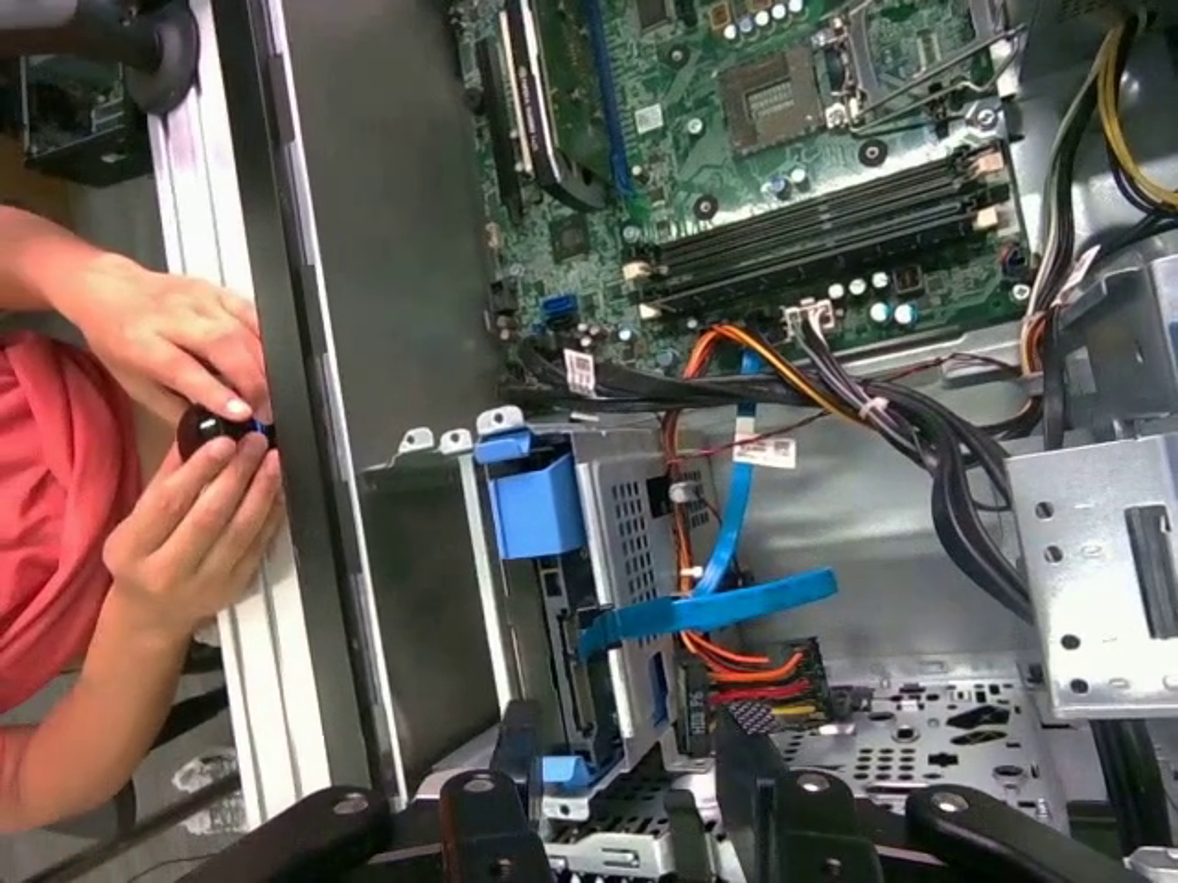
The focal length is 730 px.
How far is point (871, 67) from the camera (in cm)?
30.8
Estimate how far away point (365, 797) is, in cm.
10.6
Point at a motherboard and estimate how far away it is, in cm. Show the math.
Pixel: (755, 164)
Edges: (483, 186), (1011, 186)
Apparent size = 1011 - 483 = 528 px
Actual size ≈ 25.4 cm
Distance from the camera = focal length · actual size / apparent size = 730 · 25.4 / 528 = 35.1 cm
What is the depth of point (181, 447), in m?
0.455
